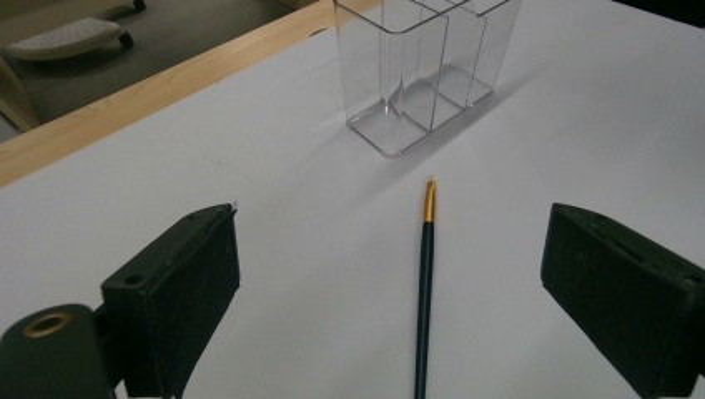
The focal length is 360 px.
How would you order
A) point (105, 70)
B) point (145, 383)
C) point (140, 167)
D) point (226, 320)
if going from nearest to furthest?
point (145, 383) → point (226, 320) → point (140, 167) → point (105, 70)

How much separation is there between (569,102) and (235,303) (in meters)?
0.304

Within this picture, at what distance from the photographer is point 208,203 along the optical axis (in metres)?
0.262

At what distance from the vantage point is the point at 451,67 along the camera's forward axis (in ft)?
0.813

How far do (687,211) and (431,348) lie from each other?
19.4cm

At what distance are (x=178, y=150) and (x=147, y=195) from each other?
0.047 metres

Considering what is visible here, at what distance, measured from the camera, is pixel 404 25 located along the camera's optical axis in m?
0.271

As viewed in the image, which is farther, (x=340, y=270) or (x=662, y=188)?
(x=662, y=188)

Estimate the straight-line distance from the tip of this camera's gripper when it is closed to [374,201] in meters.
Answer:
0.141

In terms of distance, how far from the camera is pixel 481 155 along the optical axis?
274 millimetres

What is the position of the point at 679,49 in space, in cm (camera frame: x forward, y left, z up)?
(33.6, -30.5, 14.1)

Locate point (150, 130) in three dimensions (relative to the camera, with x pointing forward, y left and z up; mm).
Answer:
(314, 177, 61)

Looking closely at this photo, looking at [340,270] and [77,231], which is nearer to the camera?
[340,270]

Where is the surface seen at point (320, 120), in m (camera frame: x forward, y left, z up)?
(0.307, 0.028, 0.067)

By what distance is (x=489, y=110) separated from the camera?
0.302m

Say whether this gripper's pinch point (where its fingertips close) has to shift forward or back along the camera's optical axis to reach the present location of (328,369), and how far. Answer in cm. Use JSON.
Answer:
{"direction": "forward", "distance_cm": 7.7}

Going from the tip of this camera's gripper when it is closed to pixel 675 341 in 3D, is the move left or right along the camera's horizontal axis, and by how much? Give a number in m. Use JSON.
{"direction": "right", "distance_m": 0.045}

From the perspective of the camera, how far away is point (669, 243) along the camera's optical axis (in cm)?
22.1

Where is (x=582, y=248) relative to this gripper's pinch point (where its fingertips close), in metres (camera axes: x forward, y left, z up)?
(-0.033, -0.042, -0.004)

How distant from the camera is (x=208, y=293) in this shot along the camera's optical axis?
79 mm

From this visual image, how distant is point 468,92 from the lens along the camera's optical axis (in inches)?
11.23

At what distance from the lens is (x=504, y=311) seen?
0.667 ft

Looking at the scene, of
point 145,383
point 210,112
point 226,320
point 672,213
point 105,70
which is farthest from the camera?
point 105,70

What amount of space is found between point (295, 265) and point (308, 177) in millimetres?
72

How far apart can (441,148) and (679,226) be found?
0.521 ft

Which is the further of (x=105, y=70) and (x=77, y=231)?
(x=105, y=70)
